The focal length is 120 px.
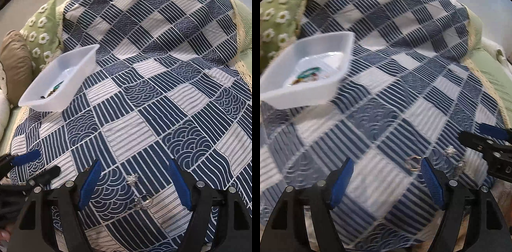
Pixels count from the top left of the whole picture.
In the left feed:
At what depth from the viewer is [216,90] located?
0.695 ft

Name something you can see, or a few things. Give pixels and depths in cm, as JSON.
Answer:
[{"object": "quilt", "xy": [173, 97], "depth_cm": 23.2}, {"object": "white tray", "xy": [37, 101], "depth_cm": 21.2}]

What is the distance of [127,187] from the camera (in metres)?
0.161

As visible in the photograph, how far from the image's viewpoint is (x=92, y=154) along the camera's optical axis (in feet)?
0.650

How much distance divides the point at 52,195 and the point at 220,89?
1.118 feet

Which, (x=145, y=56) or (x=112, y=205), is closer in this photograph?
(x=112, y=205)

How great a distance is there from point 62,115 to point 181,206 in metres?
0.306

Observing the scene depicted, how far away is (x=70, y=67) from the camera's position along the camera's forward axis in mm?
412

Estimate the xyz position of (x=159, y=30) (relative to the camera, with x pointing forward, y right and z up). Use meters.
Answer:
(0.286, 0.103, 0.314)

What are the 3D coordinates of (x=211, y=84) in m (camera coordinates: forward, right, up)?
(0.226, 0.209, 0.106)

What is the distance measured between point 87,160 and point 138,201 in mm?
107

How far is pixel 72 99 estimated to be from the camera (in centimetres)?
28.9

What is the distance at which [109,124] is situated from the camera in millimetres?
223

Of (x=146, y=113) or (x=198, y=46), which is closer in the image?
(x=146, y=113)

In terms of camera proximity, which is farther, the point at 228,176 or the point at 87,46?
the point at 87,46

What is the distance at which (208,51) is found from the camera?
26.7cm

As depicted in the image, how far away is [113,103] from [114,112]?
0.024 m

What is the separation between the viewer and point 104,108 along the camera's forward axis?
0.814 feet
